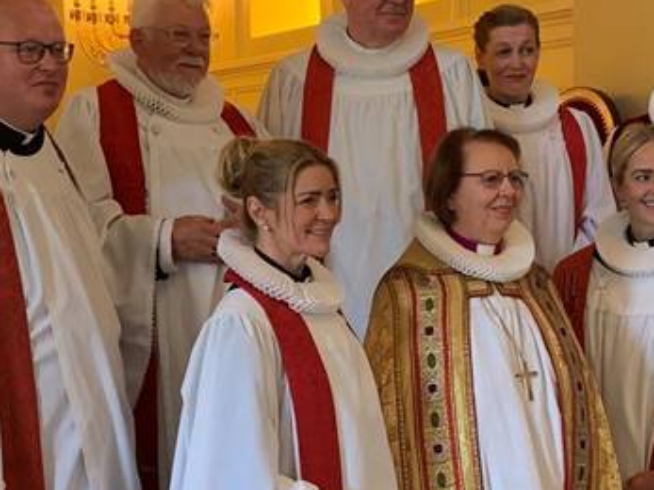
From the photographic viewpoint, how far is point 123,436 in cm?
295

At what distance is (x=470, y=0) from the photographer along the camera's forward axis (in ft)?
22.1

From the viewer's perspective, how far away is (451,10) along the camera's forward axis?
6.82 meters

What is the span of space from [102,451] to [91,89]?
1012mm

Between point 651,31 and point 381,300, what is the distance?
224 centimetres

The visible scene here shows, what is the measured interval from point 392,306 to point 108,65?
105cm

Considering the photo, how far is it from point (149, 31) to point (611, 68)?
2.12m

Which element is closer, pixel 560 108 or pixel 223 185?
pixel 223 185

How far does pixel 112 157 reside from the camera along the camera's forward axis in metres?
3.37

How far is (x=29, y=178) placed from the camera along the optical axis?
2.93 m

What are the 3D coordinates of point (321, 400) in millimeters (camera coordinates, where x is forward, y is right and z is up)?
(2604, -10, -295)

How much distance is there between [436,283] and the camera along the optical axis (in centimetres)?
293

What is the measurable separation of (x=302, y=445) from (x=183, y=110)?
1.13 metres

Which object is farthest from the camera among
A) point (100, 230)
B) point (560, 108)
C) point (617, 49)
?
point (617, 49)

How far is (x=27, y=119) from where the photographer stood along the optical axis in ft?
9.66

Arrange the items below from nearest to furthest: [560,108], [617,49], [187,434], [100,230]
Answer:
[187,434]
[100,230]
[560,108]
[617,49]

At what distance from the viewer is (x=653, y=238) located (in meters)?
3.20

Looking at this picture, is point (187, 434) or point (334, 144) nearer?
point (187, 434)

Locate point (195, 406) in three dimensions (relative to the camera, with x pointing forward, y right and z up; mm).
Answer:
(2570, -243, -299)

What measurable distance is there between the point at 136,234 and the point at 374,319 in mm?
625

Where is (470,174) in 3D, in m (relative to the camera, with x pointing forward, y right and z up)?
(2.92, 0.31, 0.15)

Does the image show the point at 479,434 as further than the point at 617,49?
No

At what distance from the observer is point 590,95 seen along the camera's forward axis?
4.82 metres
